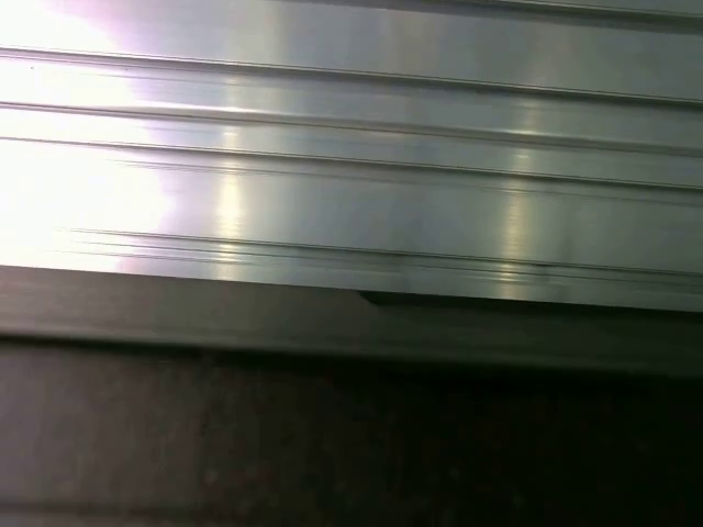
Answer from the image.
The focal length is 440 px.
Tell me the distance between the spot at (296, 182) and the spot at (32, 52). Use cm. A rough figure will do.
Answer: About 13 cm.
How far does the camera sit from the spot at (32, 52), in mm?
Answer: Close to 198 mm.
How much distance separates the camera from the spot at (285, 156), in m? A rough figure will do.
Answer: It's about 0.21 m away.
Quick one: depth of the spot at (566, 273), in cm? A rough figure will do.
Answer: I'd estimate 22 cm.
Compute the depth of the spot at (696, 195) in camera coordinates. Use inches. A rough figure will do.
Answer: It's 8 in away.
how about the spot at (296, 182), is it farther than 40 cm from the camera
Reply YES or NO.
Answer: NO
